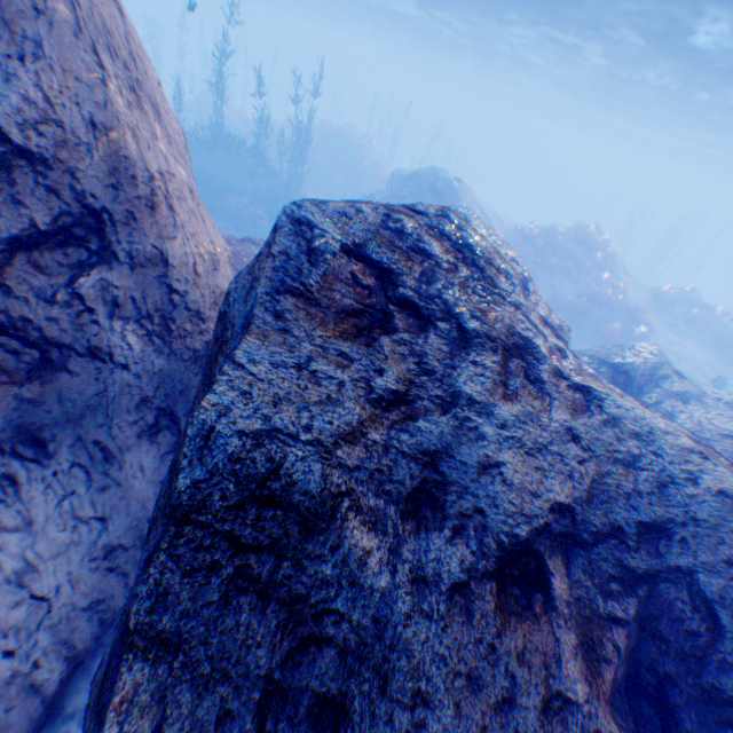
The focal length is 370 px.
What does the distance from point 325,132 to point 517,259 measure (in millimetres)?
30755

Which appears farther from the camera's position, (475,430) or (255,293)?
(475,430)

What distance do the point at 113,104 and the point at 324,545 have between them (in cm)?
416

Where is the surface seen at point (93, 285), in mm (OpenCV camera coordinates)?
(-2632, -778, 3531)

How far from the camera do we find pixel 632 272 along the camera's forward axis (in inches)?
1752

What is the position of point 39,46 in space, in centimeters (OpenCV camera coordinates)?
(-260, -254, 291)

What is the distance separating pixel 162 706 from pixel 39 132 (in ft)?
13.7

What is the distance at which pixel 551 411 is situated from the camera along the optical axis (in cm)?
370

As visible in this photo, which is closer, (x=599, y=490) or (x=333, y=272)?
(x=333, y=272)

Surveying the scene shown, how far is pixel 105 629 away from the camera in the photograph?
12.3ft

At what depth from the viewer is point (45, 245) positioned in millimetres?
3277

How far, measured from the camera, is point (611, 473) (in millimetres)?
3762

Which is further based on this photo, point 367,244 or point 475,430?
point 367,244

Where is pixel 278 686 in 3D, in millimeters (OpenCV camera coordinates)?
(-569, 2080, 2381)

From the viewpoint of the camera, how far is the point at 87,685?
134 inches

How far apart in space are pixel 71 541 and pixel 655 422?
6.43 meters

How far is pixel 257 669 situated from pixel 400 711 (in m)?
0.96

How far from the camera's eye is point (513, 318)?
12.7 feet

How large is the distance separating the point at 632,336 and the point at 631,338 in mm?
206

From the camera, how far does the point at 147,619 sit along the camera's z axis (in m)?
2.09

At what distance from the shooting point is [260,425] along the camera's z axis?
7.82 ft

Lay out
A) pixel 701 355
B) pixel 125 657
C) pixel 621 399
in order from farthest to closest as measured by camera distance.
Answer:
pixel 701 355 > pixel 621 399 > pixel 125 657

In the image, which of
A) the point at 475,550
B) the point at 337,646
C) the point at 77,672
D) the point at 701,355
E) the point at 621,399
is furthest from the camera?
the point at 701,355
